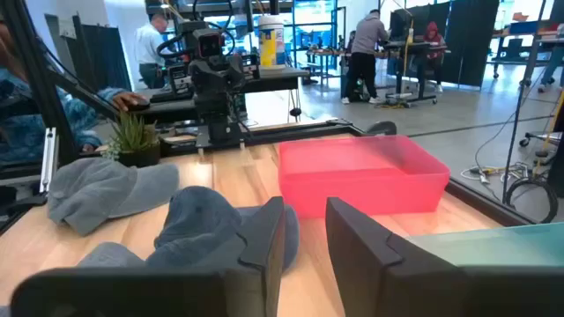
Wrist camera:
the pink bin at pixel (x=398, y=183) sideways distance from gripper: 16 centimetres to the right.
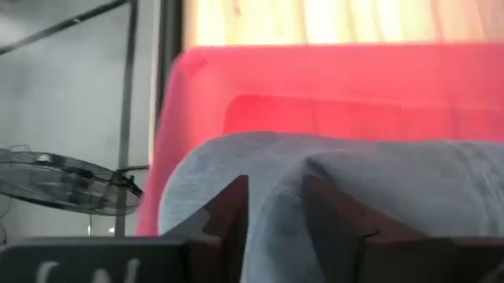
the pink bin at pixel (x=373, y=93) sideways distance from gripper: 8 centimetres to the right.
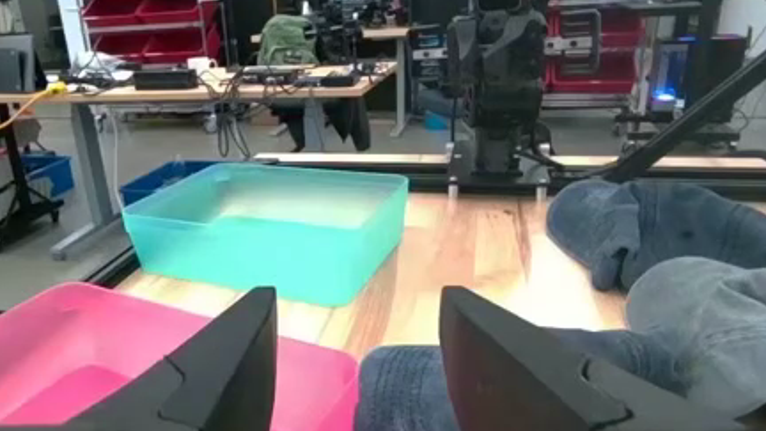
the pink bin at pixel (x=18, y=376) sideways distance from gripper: 22 centimetres to the left.
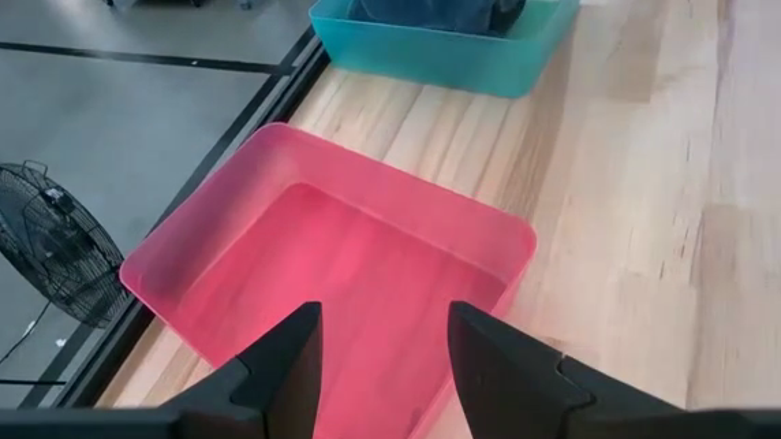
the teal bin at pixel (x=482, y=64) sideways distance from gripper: 12 centimetres to the right.
